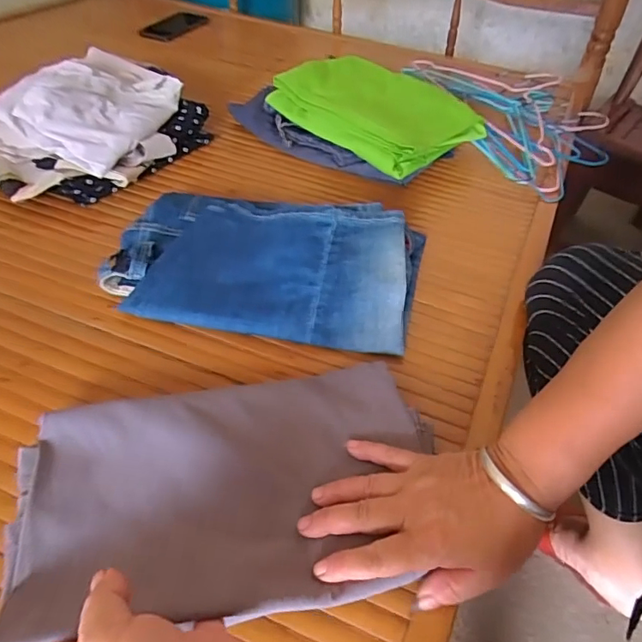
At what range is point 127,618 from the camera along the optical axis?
0.764 feet

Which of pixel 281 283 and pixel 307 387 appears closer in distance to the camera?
pixel 307 387

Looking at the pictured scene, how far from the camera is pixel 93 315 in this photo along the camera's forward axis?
0.516m

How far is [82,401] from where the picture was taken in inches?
17.61

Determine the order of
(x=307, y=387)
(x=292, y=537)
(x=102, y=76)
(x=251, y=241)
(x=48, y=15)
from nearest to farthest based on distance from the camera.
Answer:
(x=292, y=537), (x=307, y=387), (x=251, y=241), (x=102, y=76), (x=48, y=15)

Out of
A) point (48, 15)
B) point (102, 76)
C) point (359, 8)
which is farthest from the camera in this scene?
point (359, 8)

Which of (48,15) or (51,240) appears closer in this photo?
(51,240)

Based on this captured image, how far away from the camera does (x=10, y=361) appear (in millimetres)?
477

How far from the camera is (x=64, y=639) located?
11.16 inches

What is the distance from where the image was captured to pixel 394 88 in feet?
2.470

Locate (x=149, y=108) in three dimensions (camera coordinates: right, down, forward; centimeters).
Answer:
(-22.1, -28.3, 69.2)

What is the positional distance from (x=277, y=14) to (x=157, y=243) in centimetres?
116.7

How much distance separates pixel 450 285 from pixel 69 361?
1.248 feet

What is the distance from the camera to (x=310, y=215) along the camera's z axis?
55.6cm

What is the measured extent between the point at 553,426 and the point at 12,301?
20.04 inches

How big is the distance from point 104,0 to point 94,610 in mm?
1298

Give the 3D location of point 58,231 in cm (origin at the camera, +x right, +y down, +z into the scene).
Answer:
(-29.3, -10.2, 60.9)

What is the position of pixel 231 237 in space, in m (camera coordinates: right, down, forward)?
(-0.092, -0.091, 0.557)

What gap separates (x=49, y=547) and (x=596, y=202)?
1.269 metres

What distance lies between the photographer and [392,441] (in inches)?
14.84

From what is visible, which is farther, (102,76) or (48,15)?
(48,15)

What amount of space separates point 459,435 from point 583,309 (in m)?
0.162

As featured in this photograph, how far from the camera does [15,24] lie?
103.3 centimetres
